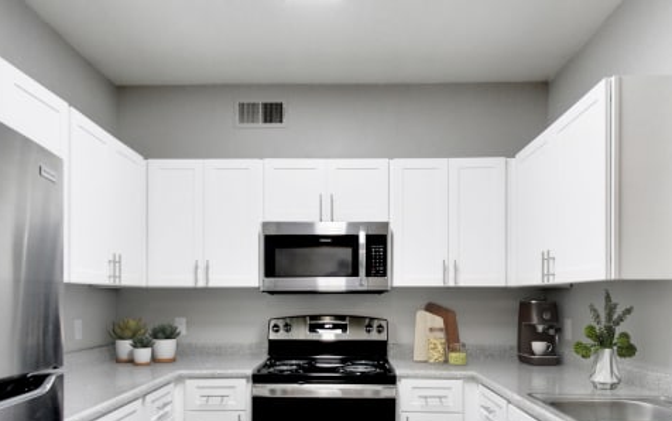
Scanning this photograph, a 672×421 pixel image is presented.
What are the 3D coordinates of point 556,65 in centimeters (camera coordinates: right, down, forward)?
(139, -90, 340)

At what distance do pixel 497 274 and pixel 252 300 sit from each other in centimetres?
162

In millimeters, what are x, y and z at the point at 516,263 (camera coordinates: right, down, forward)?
(1076, 324, 3098)

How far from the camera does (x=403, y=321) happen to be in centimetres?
347

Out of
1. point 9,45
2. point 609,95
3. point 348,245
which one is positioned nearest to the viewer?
point 609,95

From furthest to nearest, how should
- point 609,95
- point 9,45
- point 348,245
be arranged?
point 348,245 > point 9,45 > point 609,95

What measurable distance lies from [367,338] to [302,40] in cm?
187

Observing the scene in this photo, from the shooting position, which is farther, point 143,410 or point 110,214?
point 110,214

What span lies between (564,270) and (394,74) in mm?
1739

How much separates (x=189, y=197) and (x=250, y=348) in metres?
1.09

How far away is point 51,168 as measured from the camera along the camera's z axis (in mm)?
1092

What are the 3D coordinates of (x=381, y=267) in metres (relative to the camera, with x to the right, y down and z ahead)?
(0.28, 0.35, 3.14)

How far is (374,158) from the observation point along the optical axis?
345cm

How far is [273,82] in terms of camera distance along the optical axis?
3.66 metres

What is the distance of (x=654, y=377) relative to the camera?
7.03 ft

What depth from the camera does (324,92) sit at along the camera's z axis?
369cm

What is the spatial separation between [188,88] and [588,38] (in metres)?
2.54

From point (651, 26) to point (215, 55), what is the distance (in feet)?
7.51

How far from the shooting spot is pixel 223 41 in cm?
307

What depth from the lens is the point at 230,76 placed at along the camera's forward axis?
3571mm

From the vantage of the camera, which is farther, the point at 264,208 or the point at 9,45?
the point at 264,208

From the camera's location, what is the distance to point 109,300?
11.2 ft

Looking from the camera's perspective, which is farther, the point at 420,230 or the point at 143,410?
the point at 420,230
